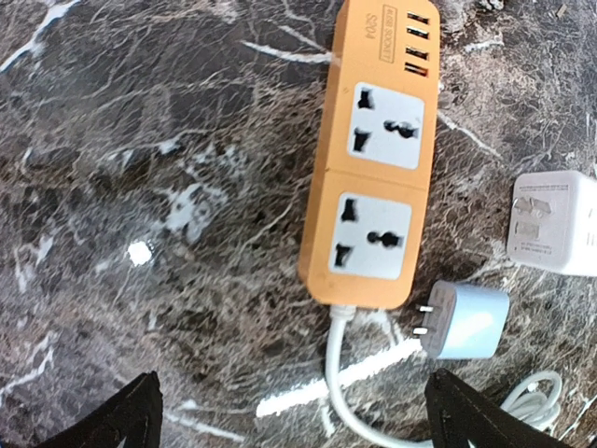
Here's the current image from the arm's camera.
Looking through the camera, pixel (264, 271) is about 16 centimetres away.
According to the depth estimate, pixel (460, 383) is 8 centimetres from the camera.
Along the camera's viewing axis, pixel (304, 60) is 16 centimetres out.
